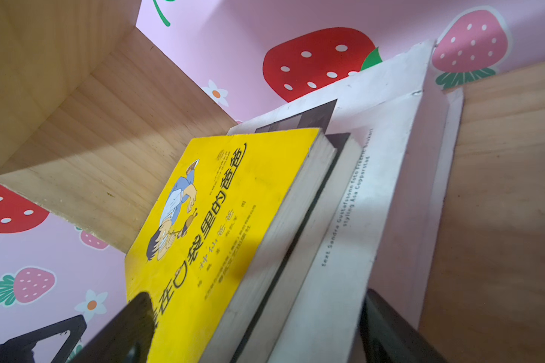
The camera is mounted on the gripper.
To line up with the thick white book at (393, 108), should the gripper slide right or left? right
For the thick white book at (393, 108) to reach the yellow cartoon book at (216, 236), which vertical direction in the image does it need to move? down
For the yellow cartoon book at (216, 236) to end up at the thick white book at (393, 108), does it shift right or left? right
